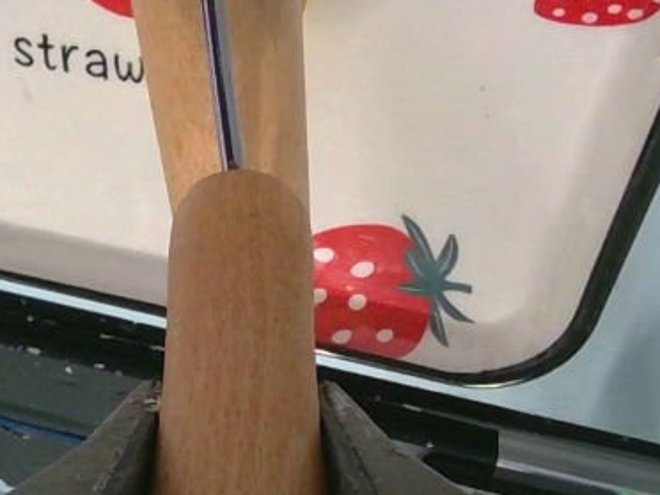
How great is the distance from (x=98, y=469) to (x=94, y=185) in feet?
0.78

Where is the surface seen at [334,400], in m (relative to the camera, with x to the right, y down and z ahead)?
(0.000, 0.026, 0.131)

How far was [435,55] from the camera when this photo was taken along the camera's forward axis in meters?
0.26

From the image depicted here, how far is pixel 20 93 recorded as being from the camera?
295 mm

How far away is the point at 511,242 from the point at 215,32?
170 mm

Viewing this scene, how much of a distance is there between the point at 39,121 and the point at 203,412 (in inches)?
8.91

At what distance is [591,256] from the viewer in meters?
0.29

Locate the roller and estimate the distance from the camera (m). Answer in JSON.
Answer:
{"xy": [212, 39], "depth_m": 0.157}

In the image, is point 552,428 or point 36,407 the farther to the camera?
point 36,407

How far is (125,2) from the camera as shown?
0.27 meters

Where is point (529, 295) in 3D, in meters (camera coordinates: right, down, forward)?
(0.076, 0.019, 0.306)

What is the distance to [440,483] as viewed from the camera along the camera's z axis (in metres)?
0.10

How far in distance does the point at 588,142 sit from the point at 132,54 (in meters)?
0.16

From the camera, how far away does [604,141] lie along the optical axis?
0.27 m

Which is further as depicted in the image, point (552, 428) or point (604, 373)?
point (552, 428)

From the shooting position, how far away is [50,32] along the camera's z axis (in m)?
0.28

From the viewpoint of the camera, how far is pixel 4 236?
33.8cm

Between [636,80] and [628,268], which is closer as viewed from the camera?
[636,80]
